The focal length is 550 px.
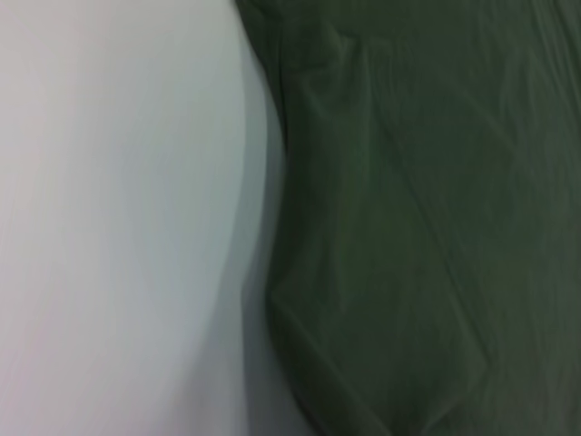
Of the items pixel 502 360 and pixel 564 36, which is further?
pixel 564 36

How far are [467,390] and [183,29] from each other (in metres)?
0.213

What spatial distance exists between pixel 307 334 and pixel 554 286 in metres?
0.244

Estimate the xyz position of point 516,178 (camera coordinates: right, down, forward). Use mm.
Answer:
(161, -29, 388)

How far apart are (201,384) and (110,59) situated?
114 millimetres

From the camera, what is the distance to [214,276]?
19.5 cm

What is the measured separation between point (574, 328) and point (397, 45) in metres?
0.228

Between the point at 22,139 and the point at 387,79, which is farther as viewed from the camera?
the point at 387,79

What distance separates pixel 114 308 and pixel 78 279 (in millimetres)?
14

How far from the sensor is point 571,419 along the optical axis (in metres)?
0.344

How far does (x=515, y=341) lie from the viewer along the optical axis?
323 mm

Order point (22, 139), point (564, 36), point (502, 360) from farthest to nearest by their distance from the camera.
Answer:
1. point (564, 36)
2. point (502, 360)
3. point (22, 139)

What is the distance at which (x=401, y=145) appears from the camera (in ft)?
0.986

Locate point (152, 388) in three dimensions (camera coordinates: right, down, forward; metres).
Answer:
(-0.040, 0.051, 0.168)

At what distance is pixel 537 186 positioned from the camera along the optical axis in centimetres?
40.8

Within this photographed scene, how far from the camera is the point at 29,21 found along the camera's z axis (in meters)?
0.176

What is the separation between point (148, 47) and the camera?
0.672ft

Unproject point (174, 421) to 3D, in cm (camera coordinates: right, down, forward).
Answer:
(-3.3, 6.1, 17.0)

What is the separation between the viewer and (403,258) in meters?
0.272

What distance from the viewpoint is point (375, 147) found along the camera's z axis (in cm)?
28.2

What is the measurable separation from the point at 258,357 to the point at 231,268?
3.3 cm

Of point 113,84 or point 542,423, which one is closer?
point 113,84

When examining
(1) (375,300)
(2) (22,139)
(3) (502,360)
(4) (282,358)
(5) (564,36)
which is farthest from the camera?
(5) (564,36)
